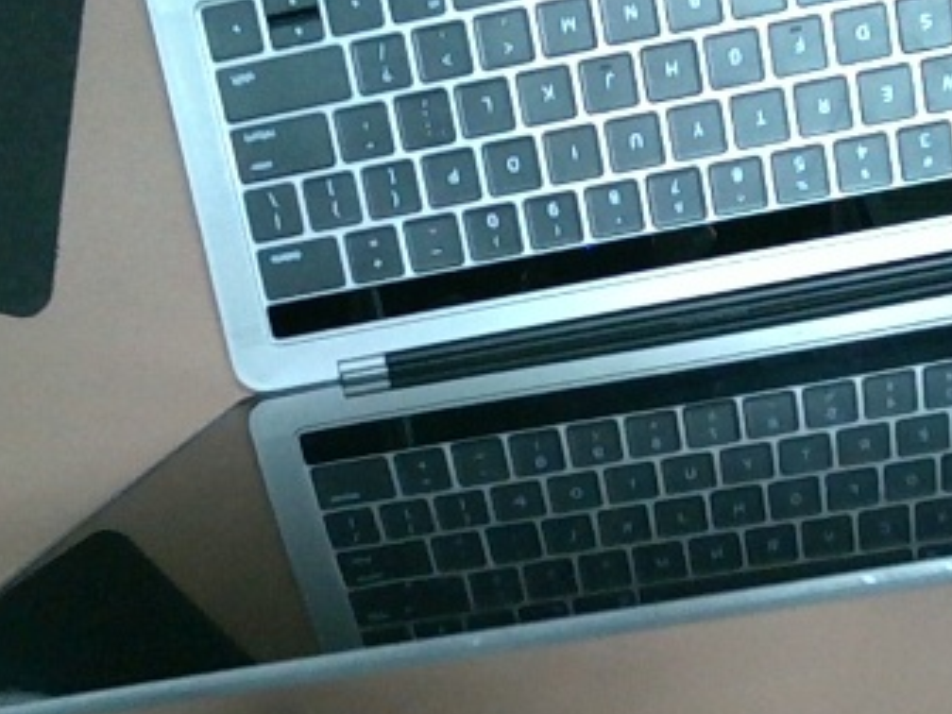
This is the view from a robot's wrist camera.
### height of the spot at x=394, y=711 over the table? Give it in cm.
0.0 centimeters.

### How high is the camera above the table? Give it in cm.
34.4 centimeters.

